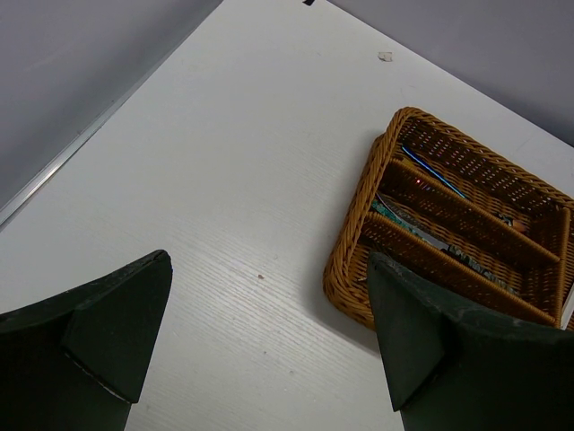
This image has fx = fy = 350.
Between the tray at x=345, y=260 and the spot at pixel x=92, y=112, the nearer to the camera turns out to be the tray at x=345, y=260.
